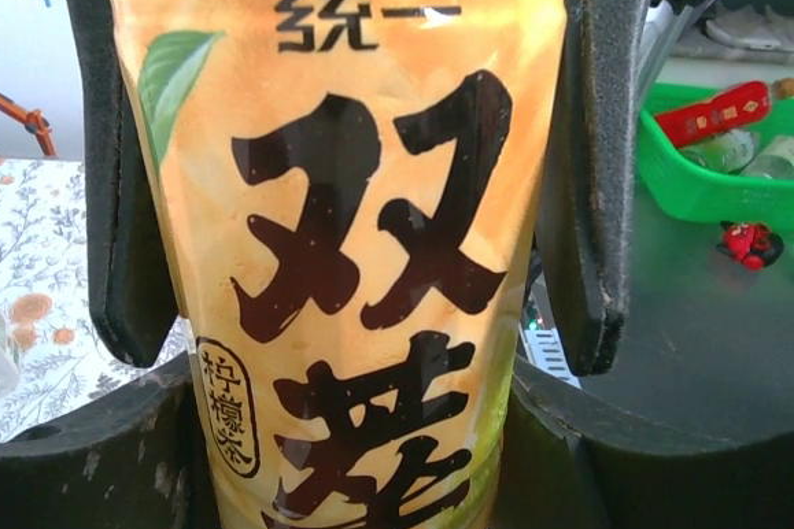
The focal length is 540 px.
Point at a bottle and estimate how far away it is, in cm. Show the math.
Pixel: (743, 106)
Endpoints: (721, 92), (734, 128)
Size in the image = √((734 − 721)² + (128 − 92)²) = 38 px
True size ≈ 5.3 cm
Depth = focal length × true size / size in the image = 540 × 5.3 / 38 = 75.3 cm
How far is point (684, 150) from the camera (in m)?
0.765
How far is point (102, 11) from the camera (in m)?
0.077
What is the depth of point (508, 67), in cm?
5.6
